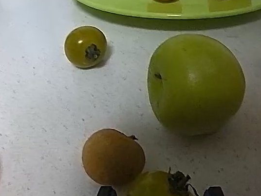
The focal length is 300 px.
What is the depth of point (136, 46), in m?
0.210
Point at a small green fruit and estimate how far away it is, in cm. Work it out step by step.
Pixel: (85, 46)
Edges: (65, 54), (106, 39)
Size in the image = √((106 - 65)² + (54 - 39)²) = 44 px
Real size ≈ 2.8 cm
Depth = focal length × real size / size in the image = 300 × 2.8 / 44 = 19.1 cm
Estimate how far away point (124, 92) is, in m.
0.180
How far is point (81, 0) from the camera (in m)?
0.222
